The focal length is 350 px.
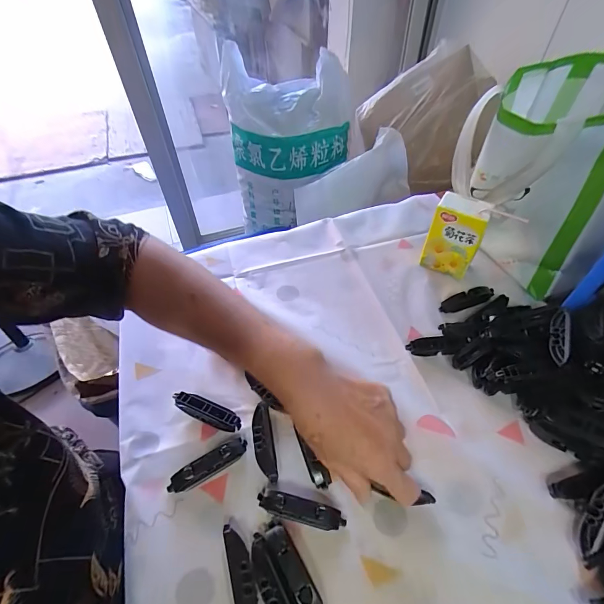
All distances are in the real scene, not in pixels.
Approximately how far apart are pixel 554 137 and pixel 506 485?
0.35 meters

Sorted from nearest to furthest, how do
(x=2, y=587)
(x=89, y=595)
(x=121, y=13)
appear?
(x=2, y=587), (x=89, y=595), (x=121, y=13)

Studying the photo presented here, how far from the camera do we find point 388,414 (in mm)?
298

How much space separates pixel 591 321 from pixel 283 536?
1.220ft

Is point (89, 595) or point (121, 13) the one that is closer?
point (89, 595)

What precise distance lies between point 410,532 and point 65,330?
729mm

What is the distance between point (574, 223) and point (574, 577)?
37.4 centimetres

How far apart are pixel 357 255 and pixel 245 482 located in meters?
0.35

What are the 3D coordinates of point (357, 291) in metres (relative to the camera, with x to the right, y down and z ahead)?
(0.079, -0.015, 0.504)

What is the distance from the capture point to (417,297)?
0.50m

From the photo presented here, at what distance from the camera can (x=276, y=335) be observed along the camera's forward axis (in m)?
0.30

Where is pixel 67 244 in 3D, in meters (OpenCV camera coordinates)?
(-0.180, -0.044, 0.272)

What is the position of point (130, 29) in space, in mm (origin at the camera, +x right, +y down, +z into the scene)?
(-437, -695, 903)

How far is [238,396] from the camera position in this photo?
0.41 m

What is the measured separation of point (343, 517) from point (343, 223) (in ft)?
1.41

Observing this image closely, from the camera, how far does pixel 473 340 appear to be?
42.9cm

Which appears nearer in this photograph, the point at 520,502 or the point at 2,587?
the point at 2,587

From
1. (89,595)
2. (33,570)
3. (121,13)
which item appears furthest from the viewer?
(121,13)

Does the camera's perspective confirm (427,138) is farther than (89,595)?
Yes

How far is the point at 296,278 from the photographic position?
0.52m

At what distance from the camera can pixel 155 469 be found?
1.177 ft

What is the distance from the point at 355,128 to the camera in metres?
0.98

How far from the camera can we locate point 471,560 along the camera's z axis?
1.009 ft
